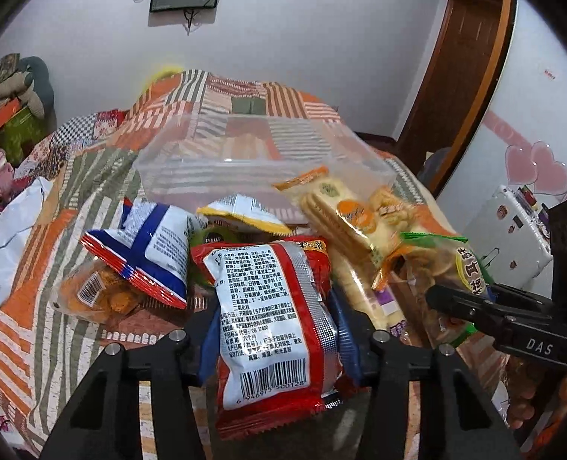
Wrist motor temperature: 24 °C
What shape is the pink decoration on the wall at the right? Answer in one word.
Heart
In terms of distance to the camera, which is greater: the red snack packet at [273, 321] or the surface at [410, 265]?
The surface at [410, 265]
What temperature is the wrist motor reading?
The wrist motor is reading 24 °C.
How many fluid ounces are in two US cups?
16 fluid ounces
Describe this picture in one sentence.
A black gripper reaches toward a pile of snack packets in front of a clear plastic box on a patterned cloth, while another gripper holds a packet at the right.
